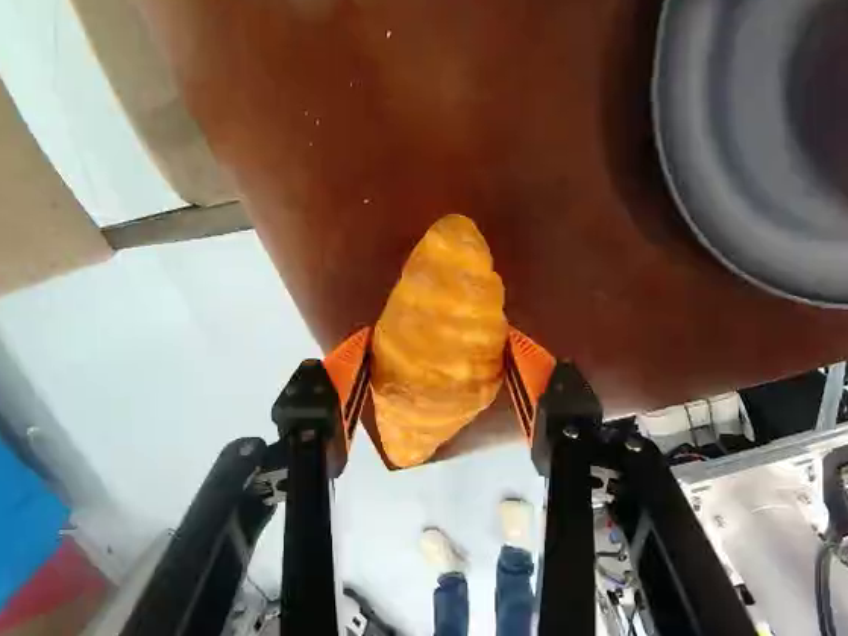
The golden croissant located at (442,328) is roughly sixty-one millimetres across.
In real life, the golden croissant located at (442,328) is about one hundred fifteen millimetres long.
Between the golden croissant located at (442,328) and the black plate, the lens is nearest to the golden croissant.
